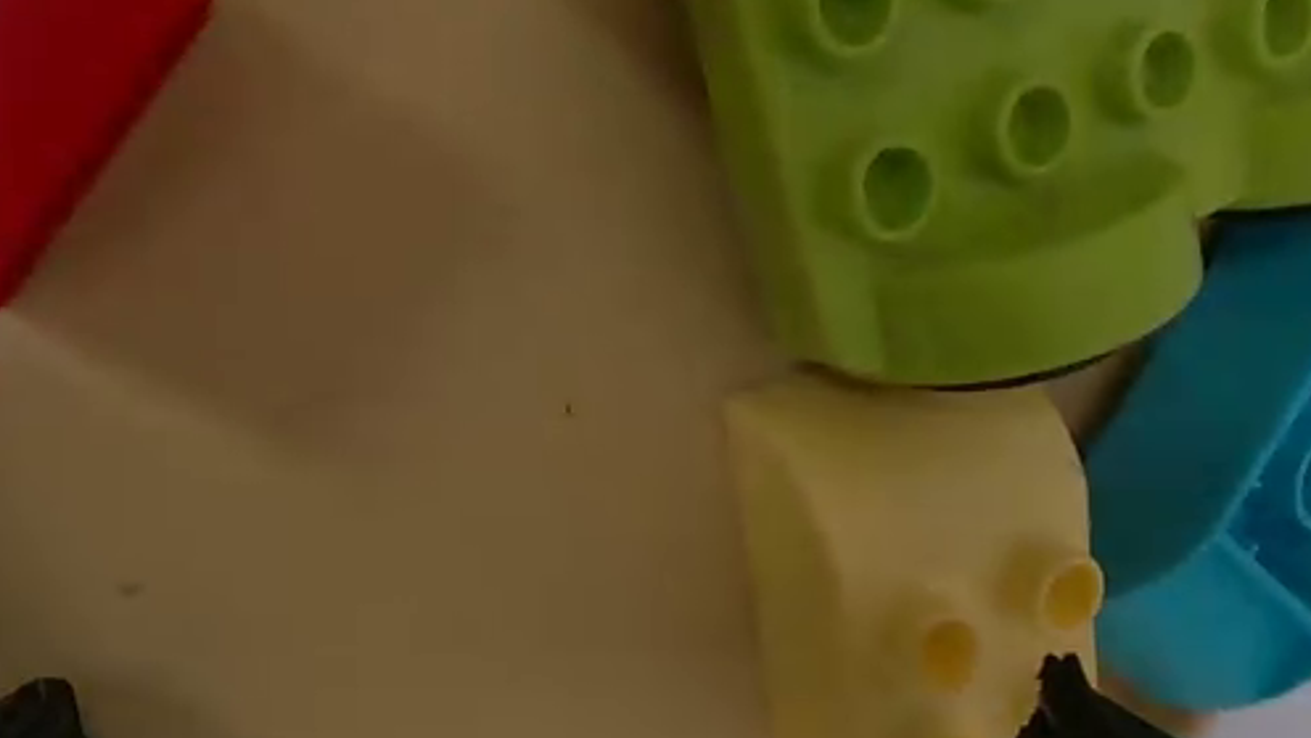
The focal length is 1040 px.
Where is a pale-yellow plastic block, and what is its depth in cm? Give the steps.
Position in the image: (836, 559)
Opposite edges: (758, 626), (1097, 571)
Size in pixels = √((1097 - 758)² + (626 - 571)²) = 343 px
Real size ≈ 3.6 cm
Distance = focal length · real size / size in pixels = 1040 · 3.6 / 343 = 10.9 cm
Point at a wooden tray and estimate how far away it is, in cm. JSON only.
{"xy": [392, 469], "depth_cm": 10.3}
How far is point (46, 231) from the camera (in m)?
0.073
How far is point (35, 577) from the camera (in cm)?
9.4
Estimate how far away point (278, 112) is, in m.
0.094
